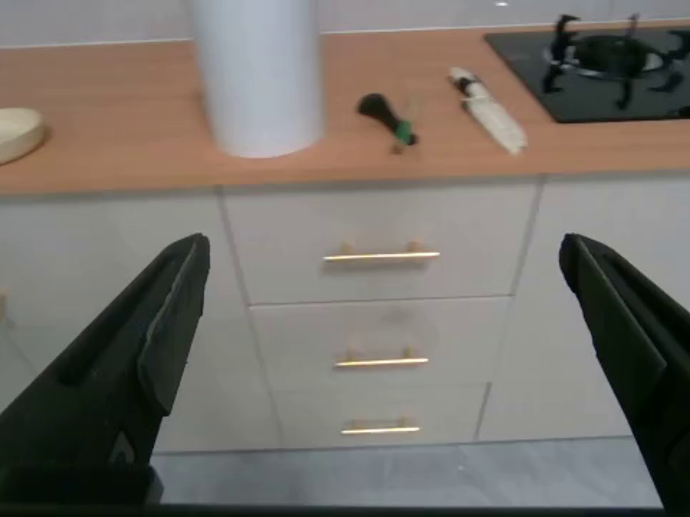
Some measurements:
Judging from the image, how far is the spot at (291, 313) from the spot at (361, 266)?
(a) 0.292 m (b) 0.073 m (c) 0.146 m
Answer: c
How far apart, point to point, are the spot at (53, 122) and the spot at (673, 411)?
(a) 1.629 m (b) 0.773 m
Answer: b
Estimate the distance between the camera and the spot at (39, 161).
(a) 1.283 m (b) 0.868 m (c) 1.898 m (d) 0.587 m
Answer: d
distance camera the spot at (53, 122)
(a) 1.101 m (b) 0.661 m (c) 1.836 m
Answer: b
